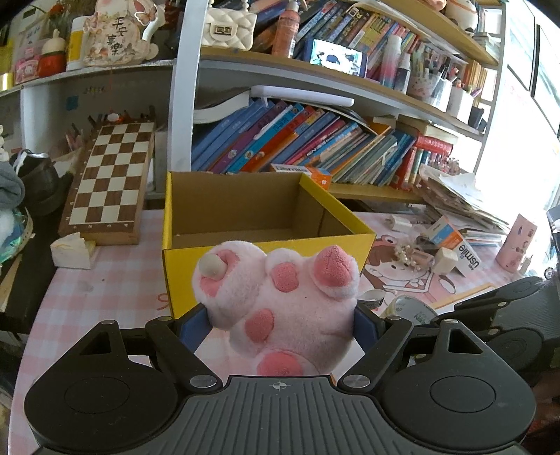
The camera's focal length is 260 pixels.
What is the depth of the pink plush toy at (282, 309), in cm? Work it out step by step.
Physical size ≈ 7.5 cm
Endpoints: (204, 306), (353, 312)
Size in pixels = √((353 - 204)² + (312 - 306)²) = 149 px
Distance = focal length · physical size / size in pixels = 260 · 7.5 / 149 = 13.1 cm
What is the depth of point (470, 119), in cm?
61.7
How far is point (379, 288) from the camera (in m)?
0.410
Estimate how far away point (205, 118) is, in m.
0.474
